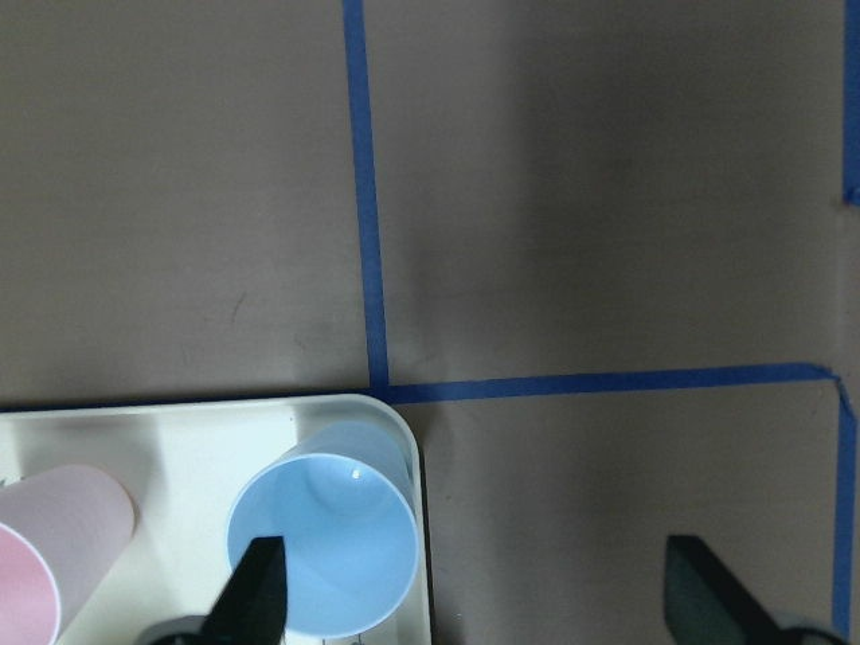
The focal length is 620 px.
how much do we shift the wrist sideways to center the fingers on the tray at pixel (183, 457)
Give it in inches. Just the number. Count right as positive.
-5.7
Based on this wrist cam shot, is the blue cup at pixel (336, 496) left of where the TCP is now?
yep
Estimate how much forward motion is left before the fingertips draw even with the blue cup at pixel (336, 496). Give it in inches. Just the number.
6.3
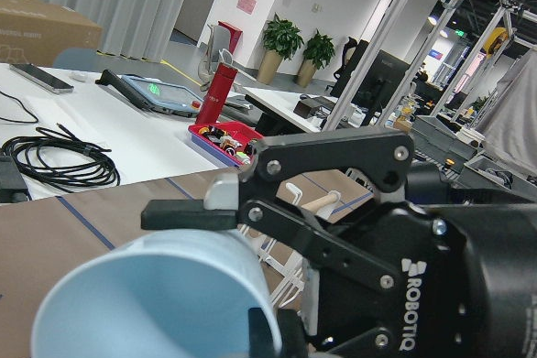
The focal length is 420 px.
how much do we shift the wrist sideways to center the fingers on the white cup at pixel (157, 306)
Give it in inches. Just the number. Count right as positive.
-2.1
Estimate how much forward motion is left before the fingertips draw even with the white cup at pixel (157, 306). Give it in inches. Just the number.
1.3
